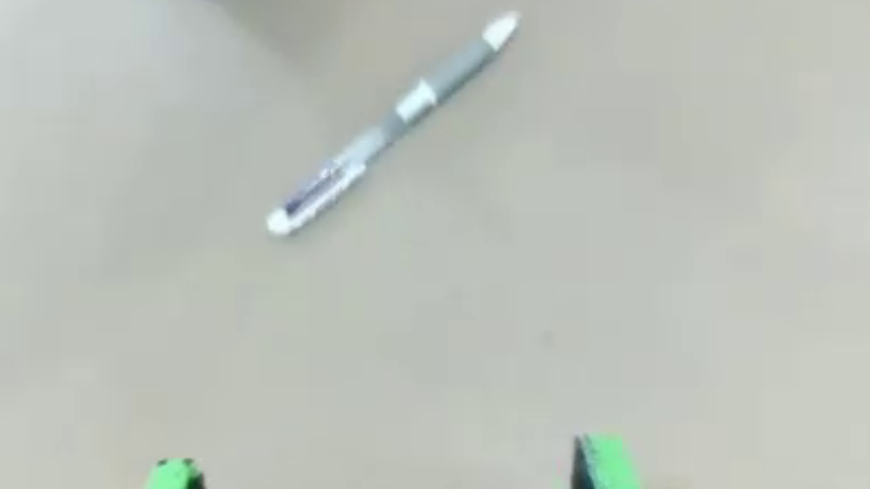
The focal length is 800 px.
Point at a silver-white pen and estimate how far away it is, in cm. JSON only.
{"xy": [452, 75], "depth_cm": 33.7}
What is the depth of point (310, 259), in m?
0.34
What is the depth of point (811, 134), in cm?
28.8
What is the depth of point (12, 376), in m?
0.38
